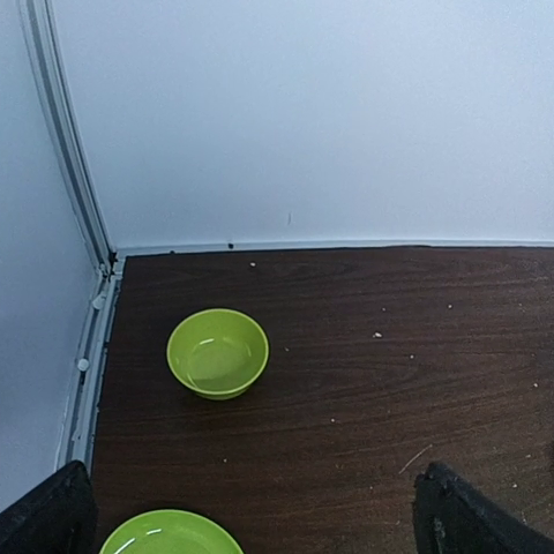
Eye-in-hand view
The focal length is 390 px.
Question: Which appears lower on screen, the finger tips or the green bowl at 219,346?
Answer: The finger tips

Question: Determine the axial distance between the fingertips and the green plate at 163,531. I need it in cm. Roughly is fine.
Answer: Roughly 14 cm

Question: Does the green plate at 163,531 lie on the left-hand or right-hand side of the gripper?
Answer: Left

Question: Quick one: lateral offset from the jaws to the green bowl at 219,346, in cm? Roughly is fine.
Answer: 4 cm left

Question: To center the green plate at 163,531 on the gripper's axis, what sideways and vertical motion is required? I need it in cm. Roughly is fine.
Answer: 9 cm left, 27 cm down

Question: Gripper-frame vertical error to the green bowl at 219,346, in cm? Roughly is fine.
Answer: 17 cm down

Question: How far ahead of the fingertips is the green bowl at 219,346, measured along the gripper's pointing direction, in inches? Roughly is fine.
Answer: Roughly 13 in

